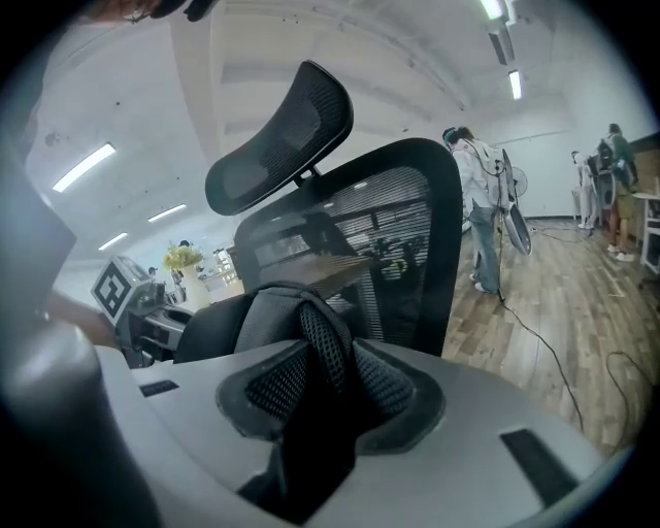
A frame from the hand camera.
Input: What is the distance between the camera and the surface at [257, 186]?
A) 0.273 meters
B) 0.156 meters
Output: A
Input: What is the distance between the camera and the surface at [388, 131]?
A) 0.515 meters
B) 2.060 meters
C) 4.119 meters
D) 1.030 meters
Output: C
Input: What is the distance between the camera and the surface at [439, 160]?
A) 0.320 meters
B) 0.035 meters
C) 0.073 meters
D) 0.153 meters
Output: D
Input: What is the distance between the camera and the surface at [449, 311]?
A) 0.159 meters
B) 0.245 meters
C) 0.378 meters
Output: A
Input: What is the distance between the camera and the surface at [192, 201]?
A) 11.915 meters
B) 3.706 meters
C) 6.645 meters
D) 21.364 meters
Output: B
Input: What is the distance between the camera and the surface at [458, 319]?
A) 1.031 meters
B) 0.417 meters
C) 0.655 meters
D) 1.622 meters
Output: A
